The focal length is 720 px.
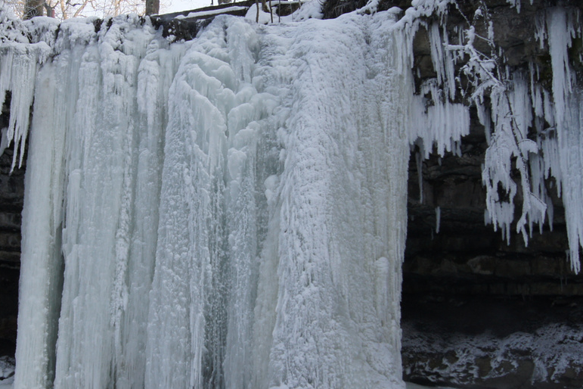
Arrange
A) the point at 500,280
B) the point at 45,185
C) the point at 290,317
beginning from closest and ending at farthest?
the point at 290,317 < the point at 45,185 < the point at 500,280

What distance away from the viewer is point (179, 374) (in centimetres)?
698

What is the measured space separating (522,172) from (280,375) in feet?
10.5

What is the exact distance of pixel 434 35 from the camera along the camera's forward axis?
744cm

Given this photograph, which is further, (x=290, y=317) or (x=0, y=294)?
(x=0, y=294)

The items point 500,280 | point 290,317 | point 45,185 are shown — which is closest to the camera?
point 290,317

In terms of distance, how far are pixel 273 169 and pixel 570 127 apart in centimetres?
296

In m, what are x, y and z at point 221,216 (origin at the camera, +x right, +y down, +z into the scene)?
(-0.72, 0.23, 7.33)

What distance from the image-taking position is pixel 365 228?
7203 mm

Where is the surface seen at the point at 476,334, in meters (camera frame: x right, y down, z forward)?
(2.53, 1.94, 10.12)

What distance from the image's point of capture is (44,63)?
27.2ft

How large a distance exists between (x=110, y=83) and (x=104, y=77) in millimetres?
99

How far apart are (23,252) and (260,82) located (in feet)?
10.9

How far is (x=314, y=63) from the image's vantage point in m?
7.42

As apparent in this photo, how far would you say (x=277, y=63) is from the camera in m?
7.64

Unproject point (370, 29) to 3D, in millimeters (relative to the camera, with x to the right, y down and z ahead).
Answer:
(809, -1727, 7754)

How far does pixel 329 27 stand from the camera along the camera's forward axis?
7704 mm

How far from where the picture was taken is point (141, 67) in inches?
313

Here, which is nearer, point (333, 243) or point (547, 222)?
point (333, 243)

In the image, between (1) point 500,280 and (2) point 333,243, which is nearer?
(2) point 333,243

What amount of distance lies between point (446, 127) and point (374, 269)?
1.66 meters

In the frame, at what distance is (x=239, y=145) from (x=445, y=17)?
239 cm

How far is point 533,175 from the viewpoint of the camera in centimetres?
769
